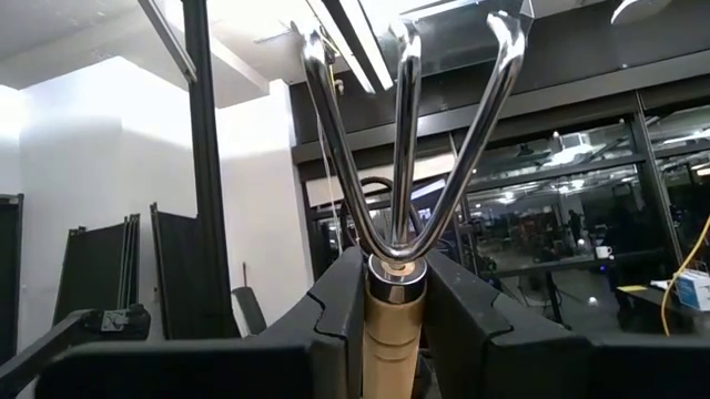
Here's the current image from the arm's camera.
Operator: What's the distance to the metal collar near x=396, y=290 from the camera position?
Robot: 8.9cm
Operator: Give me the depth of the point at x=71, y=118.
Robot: 301.1cm
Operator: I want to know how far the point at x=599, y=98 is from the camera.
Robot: 316.4cm
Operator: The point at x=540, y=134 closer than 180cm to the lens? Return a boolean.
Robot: false
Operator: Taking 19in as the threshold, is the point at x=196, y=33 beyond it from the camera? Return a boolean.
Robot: true
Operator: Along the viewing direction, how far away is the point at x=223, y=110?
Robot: 391.4cm
